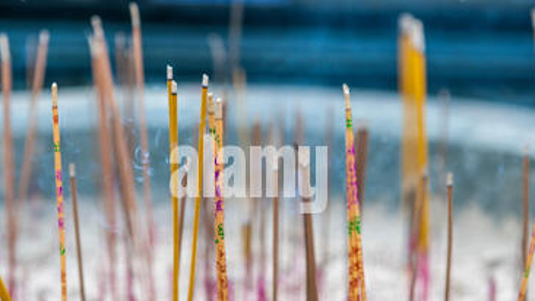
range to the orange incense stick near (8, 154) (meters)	1.26
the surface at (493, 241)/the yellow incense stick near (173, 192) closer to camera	yellow incense stick near (173, 192)
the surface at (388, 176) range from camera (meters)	1.67
